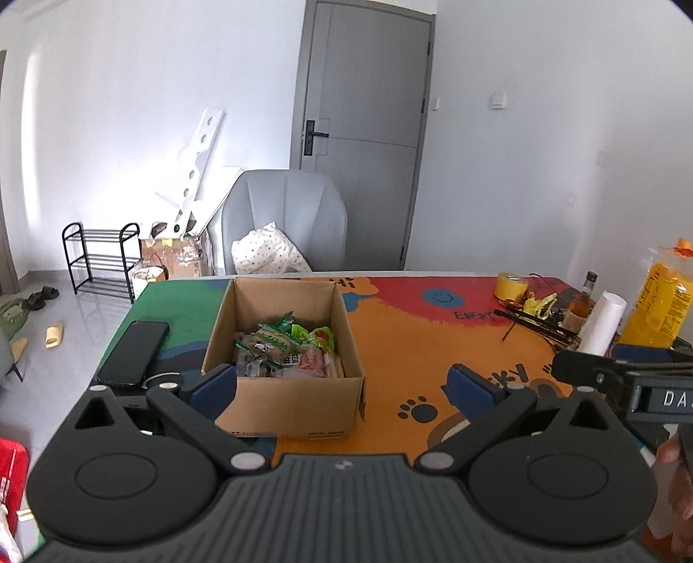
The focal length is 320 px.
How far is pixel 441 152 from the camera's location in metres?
1.80

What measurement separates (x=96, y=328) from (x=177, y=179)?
109.2 centimetres

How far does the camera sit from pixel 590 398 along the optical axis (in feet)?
0.24

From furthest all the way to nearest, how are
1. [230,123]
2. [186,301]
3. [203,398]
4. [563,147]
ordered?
1. [230,123]
2. [563,147]
3. [186,301]
4. [203,398]

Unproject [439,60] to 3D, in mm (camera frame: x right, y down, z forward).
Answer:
(649, -1523, 1665)

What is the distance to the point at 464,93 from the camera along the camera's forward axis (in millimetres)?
1462

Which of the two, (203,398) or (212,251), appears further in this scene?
(212,251)

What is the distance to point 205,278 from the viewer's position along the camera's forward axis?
2.220 ft

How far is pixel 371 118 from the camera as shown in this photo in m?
1.92

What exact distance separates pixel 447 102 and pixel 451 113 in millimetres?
103

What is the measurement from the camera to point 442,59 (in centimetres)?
161.9

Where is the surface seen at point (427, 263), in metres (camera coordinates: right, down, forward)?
(0.564, -0.175, 2.057)

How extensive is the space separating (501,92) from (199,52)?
1793 millimetres

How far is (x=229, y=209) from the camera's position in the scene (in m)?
1.12

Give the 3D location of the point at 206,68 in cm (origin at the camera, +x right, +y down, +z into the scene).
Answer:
(-85.8, -141.0, 155.5)

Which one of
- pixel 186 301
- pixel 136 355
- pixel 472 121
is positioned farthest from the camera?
pixel 472 121

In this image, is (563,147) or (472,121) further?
(472,121)

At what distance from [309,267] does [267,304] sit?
30.26 inches

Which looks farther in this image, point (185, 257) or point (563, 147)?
point (185, 257)

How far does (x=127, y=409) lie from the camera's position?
76 millimetres

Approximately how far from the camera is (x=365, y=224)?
2.27 m

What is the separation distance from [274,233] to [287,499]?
116.8cm

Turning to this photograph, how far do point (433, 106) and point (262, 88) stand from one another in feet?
3.68
